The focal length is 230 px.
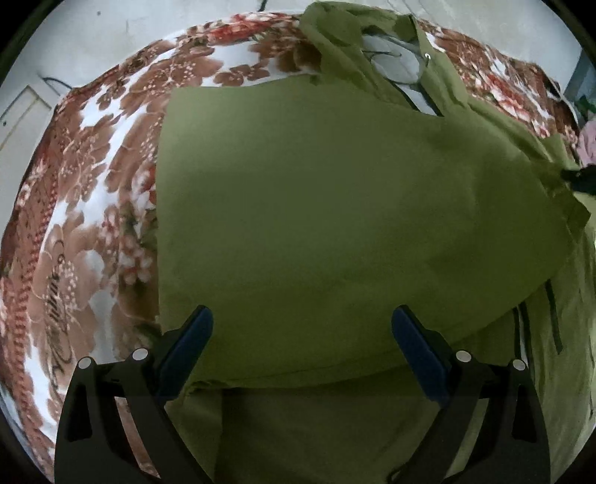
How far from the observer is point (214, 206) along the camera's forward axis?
0.503 feet

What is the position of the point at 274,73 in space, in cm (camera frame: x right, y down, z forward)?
(-4.2, -25.8, 27.2)

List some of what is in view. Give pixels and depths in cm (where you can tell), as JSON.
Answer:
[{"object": "floral bedspread", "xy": [93, 208]}, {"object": "olive-green cloth garment", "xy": [335, 208], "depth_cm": 16.4}]

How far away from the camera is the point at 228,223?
150mm

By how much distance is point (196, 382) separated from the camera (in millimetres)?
110

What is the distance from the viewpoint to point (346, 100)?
21.5cm

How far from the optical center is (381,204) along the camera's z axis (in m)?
0.169

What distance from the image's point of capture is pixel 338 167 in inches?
7.01

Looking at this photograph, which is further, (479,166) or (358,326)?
(479,166)

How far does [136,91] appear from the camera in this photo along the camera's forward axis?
0.269m

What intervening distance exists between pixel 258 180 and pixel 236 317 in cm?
9.7

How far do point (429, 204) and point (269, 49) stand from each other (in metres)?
0.358

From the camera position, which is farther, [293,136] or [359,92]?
[359,92]

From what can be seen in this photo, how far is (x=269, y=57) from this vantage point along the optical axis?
0.278 meters

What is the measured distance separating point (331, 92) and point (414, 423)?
1.052 feet

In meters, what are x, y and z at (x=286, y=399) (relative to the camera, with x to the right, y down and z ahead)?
(-0.010, 0.093, 0.116)

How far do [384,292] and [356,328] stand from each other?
3.0cm

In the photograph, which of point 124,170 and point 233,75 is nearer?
point 124,170
